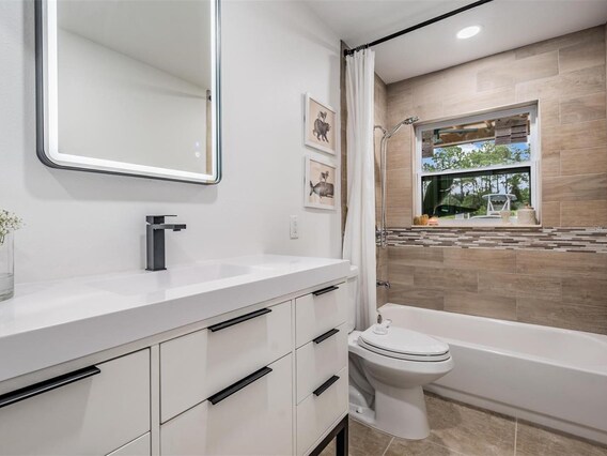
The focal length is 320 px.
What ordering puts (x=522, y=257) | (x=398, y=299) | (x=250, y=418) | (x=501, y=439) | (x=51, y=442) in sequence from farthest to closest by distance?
(x=398, y=299)
(x=522, y=257)
(x=501, y=439)
(x=250, y=418)
(x=51, y=442)

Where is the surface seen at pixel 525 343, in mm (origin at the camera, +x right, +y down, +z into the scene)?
(1617, 840, 2446)

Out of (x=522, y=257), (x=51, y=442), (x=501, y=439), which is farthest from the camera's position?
(x=522, y=257)

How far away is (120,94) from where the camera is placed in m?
1.10

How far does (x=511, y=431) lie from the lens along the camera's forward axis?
182 cm

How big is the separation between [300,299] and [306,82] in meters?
1.46

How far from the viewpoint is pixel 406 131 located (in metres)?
3.06

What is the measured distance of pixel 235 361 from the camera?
0.88 m

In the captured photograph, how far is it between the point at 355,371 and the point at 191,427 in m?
1.52

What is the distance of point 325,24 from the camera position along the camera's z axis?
87.3 inches

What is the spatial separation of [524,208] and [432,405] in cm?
170

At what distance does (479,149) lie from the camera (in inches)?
114

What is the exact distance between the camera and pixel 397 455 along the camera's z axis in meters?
1.63

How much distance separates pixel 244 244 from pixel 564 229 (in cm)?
234

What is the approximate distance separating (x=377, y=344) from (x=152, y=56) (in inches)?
68.1

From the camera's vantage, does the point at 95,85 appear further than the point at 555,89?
No

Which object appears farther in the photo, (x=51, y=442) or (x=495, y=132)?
(x=495, y=132)

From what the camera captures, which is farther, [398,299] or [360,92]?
[398,299]

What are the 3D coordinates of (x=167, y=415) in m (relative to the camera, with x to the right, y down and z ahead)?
(-0.30, 0.42, 0.71)

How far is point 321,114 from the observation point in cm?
216

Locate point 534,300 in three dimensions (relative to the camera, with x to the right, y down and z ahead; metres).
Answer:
(1.74, 0.54, 2.53)

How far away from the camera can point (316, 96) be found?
214cm

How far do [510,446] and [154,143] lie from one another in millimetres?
2213
